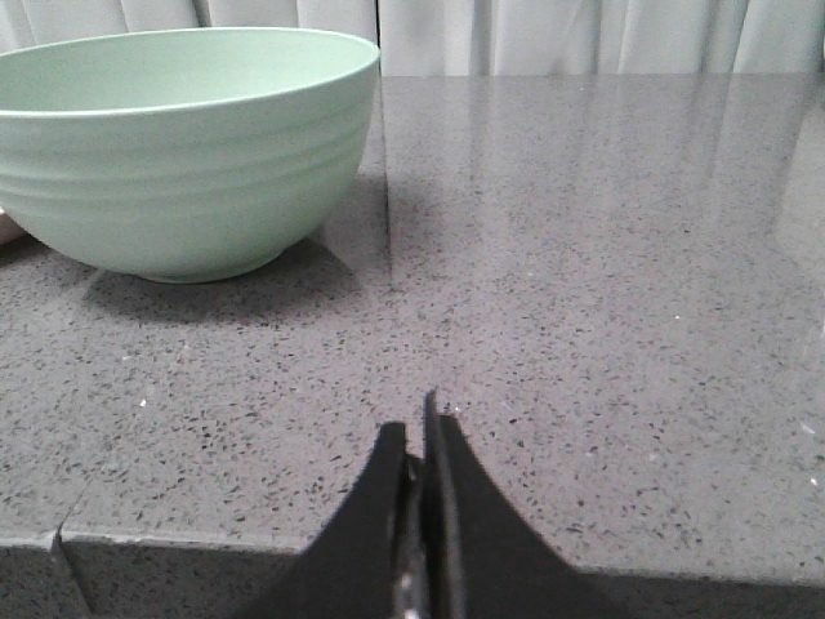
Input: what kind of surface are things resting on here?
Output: it's a speckled grey, stone-looking countertop.
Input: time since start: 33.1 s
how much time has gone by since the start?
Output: 33.1 seconds
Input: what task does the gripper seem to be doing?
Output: can't tell for sure, maybe approaching a bowl
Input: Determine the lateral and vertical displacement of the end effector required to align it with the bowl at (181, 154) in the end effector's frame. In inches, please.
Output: Move 3.4 inches left and 1.5 inches up to align with the bowl at (181, 154).
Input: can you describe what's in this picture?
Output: a pale green bowl sits at the left on a speckled grey surface, with a bit of something pinkish-brown peeking out behind it. a dark gripper pokes up from the bottom edge, and there's a white panelled backdrop at the back. the rest of the surface is mostly empty.
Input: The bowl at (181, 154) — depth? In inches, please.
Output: Estimated at 9.0 inches.
